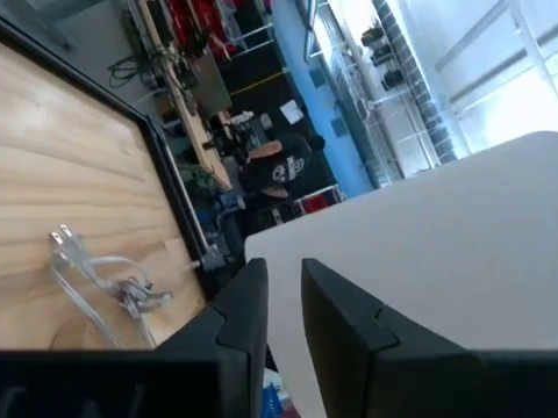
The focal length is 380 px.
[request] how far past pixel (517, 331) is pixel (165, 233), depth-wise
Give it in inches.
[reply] 17.7 inches
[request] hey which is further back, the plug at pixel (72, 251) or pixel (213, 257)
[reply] pixel (213, 257)
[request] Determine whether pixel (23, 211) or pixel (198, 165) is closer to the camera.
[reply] pixel (23, 211)
